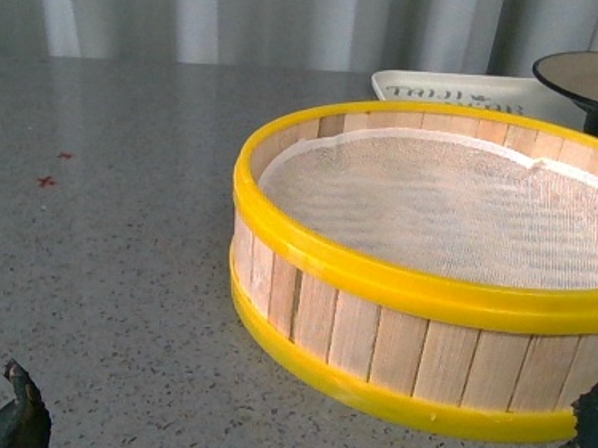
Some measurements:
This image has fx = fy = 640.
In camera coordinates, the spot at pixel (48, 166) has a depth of 45 cm.
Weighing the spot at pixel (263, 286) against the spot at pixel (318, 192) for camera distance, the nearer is the spot at pixel (263, 286).
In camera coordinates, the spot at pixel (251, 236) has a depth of 28 cm.
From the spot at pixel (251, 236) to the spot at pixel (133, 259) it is 10 cm.
